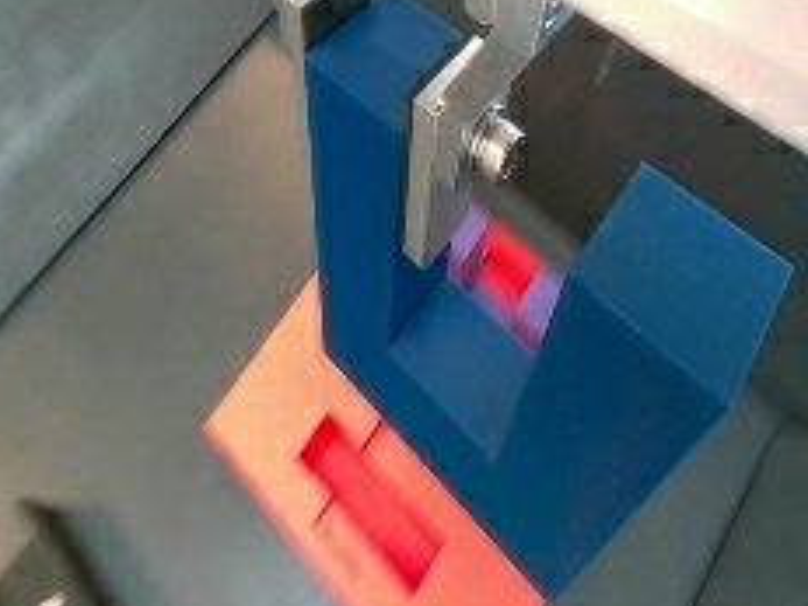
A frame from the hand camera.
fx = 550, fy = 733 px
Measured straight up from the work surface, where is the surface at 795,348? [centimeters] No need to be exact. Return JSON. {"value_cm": 4}
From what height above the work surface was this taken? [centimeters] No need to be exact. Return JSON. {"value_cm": 43}
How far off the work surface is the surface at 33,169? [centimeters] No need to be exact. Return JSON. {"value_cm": 4}
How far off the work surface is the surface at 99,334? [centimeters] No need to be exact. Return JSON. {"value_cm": 0}
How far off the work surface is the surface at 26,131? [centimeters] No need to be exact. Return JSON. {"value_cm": 6}
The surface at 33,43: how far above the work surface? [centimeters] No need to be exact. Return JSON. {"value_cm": 8}
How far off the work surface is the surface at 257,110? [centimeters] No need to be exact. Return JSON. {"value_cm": 0}
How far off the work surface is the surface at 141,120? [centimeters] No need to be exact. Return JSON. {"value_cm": 2}
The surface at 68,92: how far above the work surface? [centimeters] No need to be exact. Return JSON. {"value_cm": 6}
